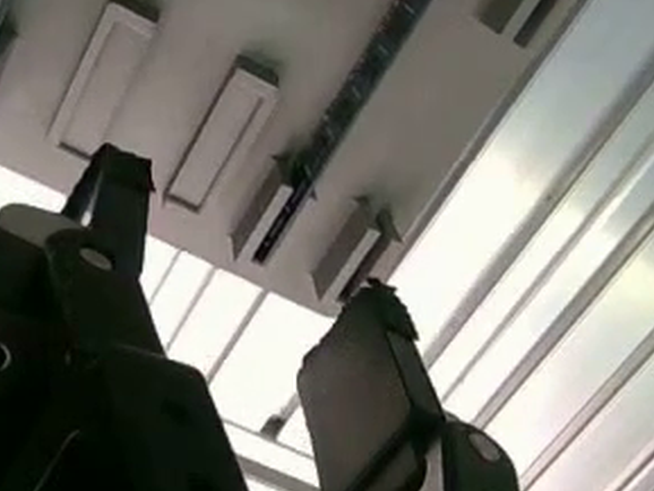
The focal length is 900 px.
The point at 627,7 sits 0.335 m from the camera.
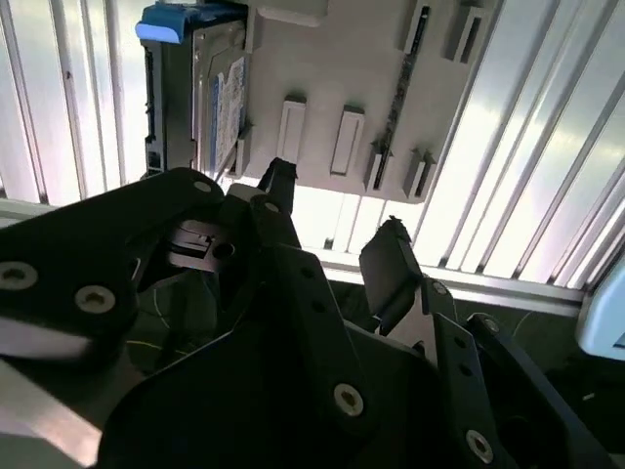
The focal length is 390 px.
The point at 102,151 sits 0.342 m from the camera.
